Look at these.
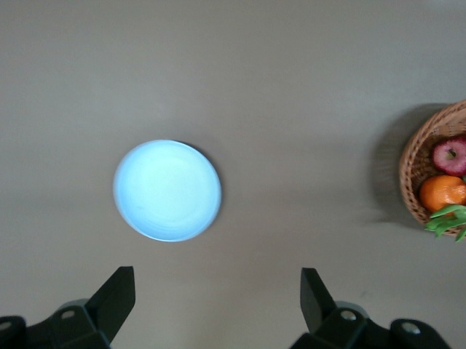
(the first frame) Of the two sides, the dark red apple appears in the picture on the right.
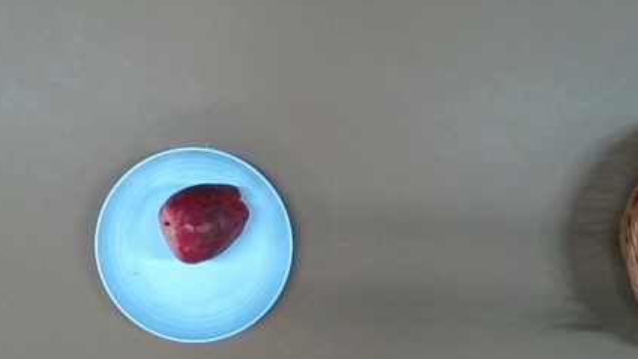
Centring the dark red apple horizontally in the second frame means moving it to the right.
